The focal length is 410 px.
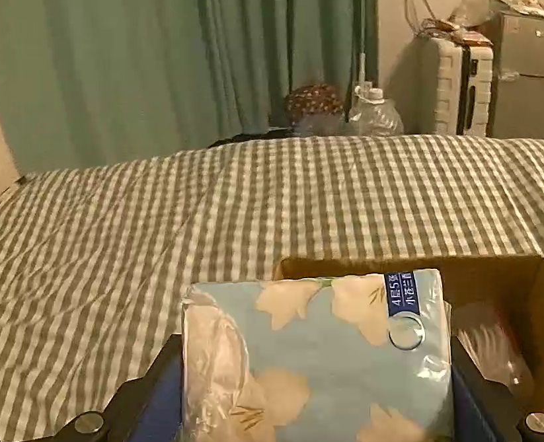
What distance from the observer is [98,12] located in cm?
102.2

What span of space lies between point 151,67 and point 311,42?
1.070 metres

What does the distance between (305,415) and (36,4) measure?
1.044 meters

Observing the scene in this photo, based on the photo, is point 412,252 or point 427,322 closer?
point 427,322

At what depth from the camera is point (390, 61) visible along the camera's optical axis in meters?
2.019

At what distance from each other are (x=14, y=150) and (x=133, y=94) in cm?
65.8

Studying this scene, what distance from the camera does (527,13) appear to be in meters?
1.436

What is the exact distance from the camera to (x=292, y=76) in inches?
88.16

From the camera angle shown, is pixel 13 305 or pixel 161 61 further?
pixel 161 61

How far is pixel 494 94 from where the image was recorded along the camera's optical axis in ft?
5.409

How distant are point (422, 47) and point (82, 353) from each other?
6.596ft

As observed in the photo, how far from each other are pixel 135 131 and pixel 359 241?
107.4 cm

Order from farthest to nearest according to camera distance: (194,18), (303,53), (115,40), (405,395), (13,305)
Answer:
(303,53) > (194,18) > (115,40) > (13,305) > (405,395)

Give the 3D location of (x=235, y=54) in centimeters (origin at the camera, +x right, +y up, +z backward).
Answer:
(-21.7, 92.7, -213.5)

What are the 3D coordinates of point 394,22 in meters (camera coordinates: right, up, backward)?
(0.623, 1.056, -1.896)

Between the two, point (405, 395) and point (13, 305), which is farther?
point (13, 305)

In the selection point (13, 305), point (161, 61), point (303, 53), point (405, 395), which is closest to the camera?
point (405, 395)

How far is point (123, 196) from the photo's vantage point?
59.1 cm

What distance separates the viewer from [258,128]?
2.386 m

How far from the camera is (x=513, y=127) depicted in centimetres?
170.0

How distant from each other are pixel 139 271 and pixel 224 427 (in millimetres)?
385

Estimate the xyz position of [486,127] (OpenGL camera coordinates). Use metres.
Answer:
(1.024, 0.466, -1.731)

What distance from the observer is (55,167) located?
880mm
